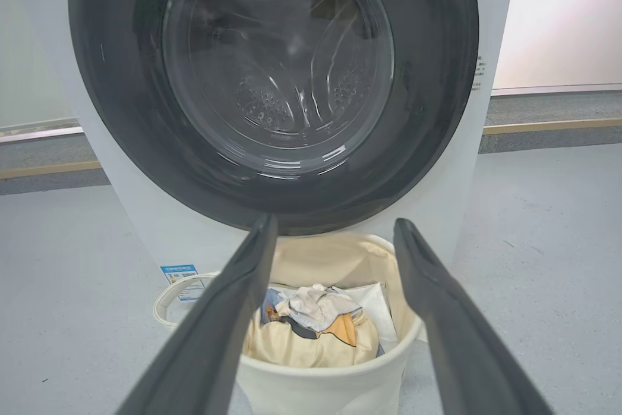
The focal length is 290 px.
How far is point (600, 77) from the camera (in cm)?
146.1
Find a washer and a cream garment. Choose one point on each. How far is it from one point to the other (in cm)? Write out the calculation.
Washer: at (284, 100), depth: about 46.5 cm
Cream garment: at (273, 345), depth: about 41.5 cm
Difference across the image: about 36.5 cm
Depth difference = 46.5 - 41.5 = 5.0 cm
Distance = sqrt(difference across the image^2 + depth difference^2) = sqrt(36.5^2 + 5.0^2) = 36.8 cm
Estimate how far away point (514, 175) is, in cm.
108.8
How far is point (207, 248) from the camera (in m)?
0.555
